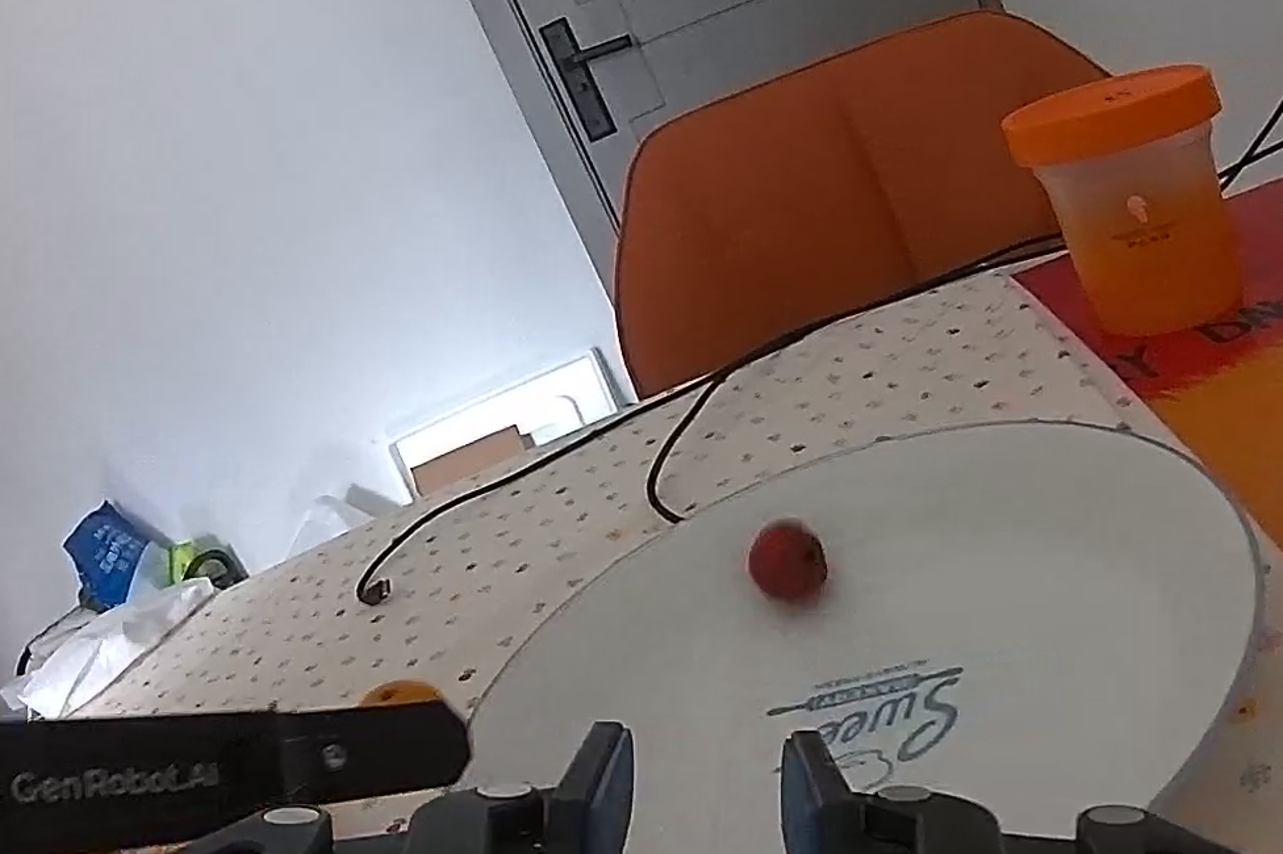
Not the length, the width: how wide is the small red fruit? Answer: 2.5 cm.
Which of the orange-lidded jar and the small red fruit is the camera farther from? Answer: The orange-lidded jar.
